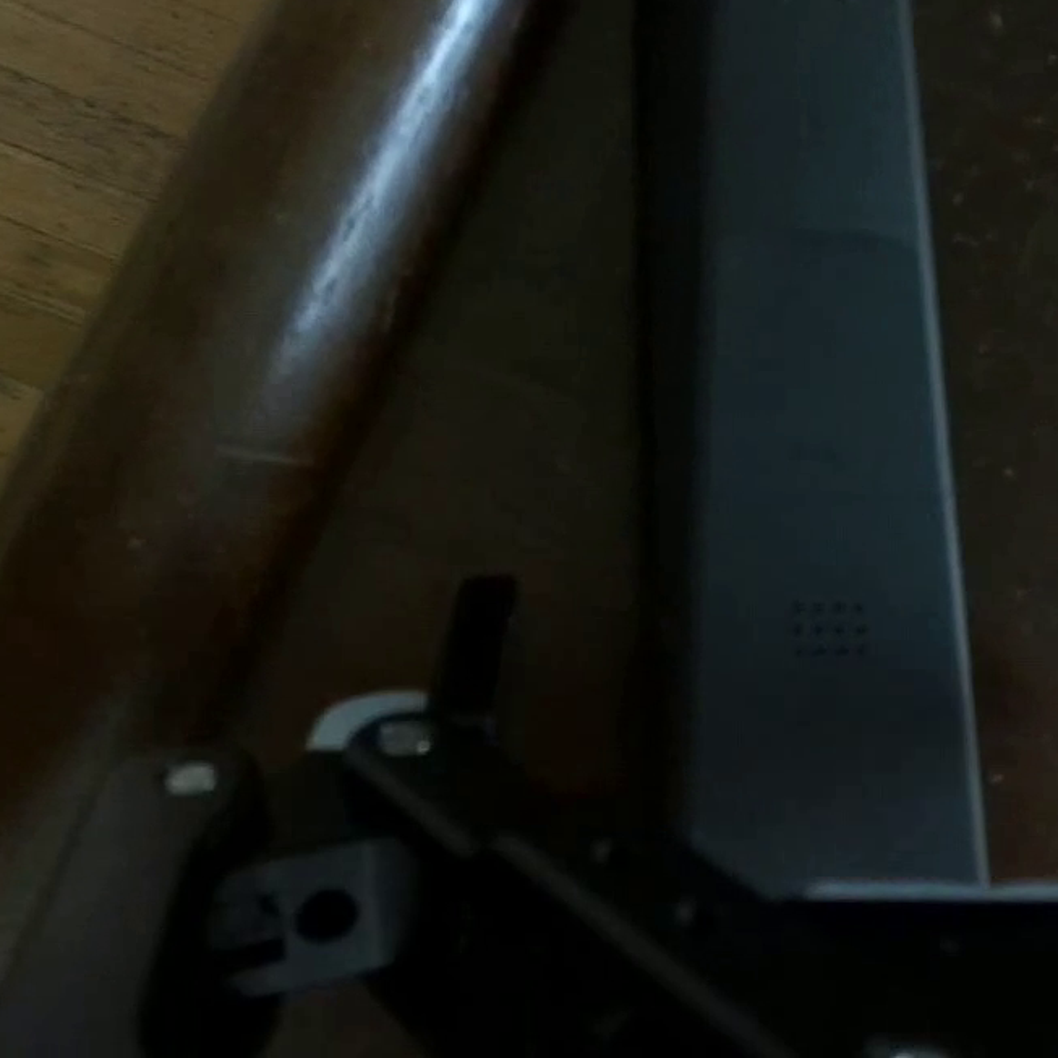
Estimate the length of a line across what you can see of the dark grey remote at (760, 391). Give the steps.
Actual size ≈ 4.4 cm
Edge pixels: (643, 401), (943, 378)
Size in pixels = √((943 − 643)² + (401 − 378)²) = 301 px
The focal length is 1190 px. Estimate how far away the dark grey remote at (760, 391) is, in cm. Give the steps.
Depth = focal length × actual size / size in pixels = 1190 × 4.4 / 301 = 17.4 cm
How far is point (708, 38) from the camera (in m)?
0.177
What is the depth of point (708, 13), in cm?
17.8
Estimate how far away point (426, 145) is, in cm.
18.0
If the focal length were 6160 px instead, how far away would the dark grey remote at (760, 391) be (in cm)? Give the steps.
Depth = focal length × actual size / size in pixels = 6160 × 4.4 / 301 = 90.0 cm
